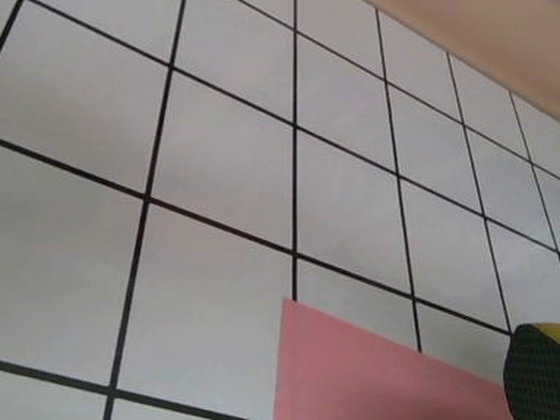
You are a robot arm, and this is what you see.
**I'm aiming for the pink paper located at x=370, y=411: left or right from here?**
Right.

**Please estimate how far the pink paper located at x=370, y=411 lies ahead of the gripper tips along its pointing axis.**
0.151 meters.

